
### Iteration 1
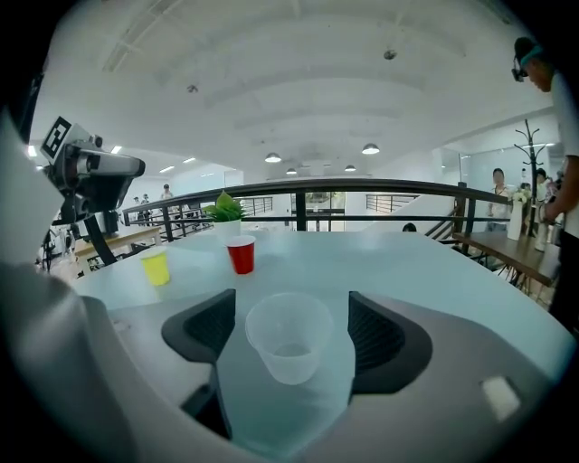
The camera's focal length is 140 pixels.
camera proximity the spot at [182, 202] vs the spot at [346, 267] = spot at [346, 267]
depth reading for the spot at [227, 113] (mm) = 3132
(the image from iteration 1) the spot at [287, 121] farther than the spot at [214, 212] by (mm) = 3412

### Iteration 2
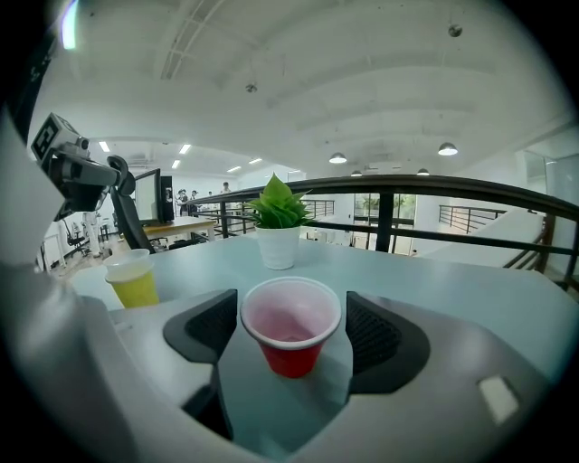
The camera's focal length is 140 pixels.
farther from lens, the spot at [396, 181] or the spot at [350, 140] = spot at [350, 140]
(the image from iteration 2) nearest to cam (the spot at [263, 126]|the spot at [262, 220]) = spot at [262, 220]
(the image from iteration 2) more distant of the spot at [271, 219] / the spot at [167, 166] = spot at [167, 166]
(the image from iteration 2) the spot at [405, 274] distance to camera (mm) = 254
